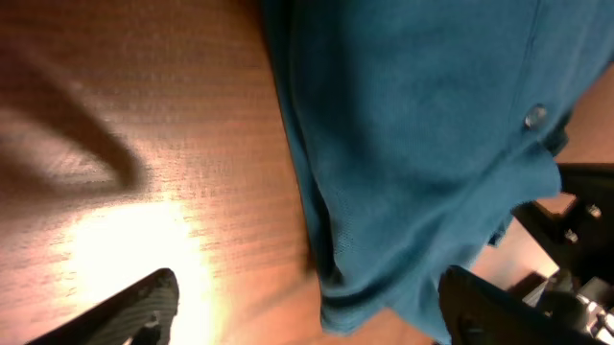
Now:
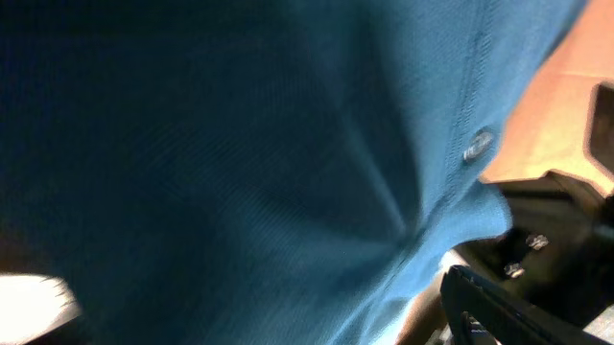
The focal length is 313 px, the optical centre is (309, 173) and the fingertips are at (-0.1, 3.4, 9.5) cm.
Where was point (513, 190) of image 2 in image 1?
[576, 169]
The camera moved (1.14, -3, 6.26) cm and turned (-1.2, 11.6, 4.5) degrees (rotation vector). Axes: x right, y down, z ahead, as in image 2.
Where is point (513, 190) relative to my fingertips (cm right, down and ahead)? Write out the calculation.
Same point in image 1: (576, 169)
Lens distortion: small
Corrected for the turn = (576, 169) rotated by (1.2, -11.6, -4.5) degrees = (481, 147)
Parallax in y = 147 - 190 = -43 px
Pixels from centre = 147 - 173 = -26 px
Depth = (focal length * move down - pixels from centre * move ahead) / parallax = (313 * (-3) - (-26) * 6.26) / (-43) = (-939 - (-162.76)) / (-43) = -776.24 / (-43) = 18.1 cm
Right of the camera: about 12.0 cm
Down from the camera: about 1.0 cm
Offset = (right, down, depth) - fingertips = (12.0, 1.0, 18.1) - (-0.1, 3.4, 9.5) = (12.1, -2.4, 8.6) cm
Would closing now pinch that exact spot? no
